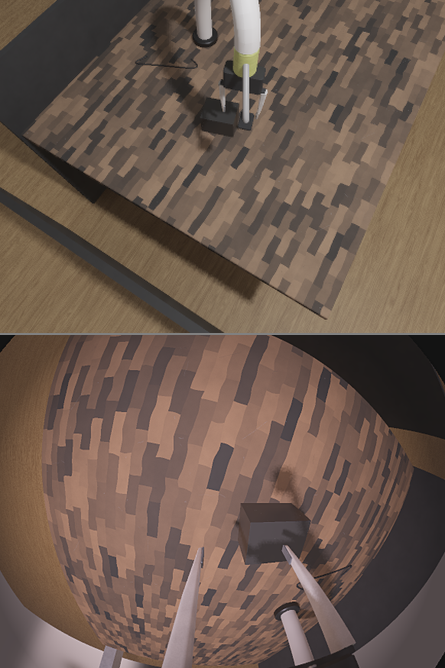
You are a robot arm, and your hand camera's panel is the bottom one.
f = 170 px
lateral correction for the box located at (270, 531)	right
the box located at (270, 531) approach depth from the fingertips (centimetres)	6.2
